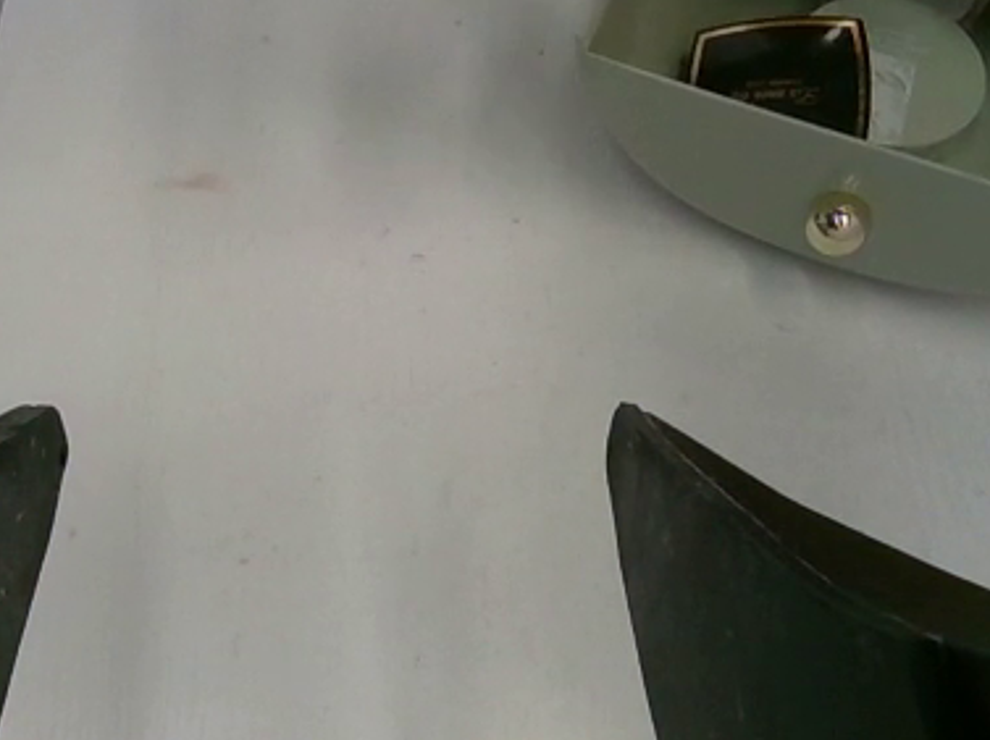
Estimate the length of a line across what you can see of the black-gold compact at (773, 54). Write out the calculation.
Actual size ≈ 6.7 cm
Opposite edges: (699, 33), (870, 82)
Apparent size = sqrt((870 - 699)^2 + (82 - 33)^2) = 178 px
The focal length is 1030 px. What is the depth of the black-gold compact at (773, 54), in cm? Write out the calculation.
Distance = focal length * actual size / apparent size = 1030 * 6.7 / 178 = 38.8 cm
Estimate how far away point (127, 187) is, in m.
0.46
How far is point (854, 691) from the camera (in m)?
0.08
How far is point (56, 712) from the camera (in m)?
0.35
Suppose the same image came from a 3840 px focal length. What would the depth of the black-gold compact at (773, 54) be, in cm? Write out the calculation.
Distance = focal length * actual size / apparent size = 3840 * 6.7 / 178 = 144.5 cm
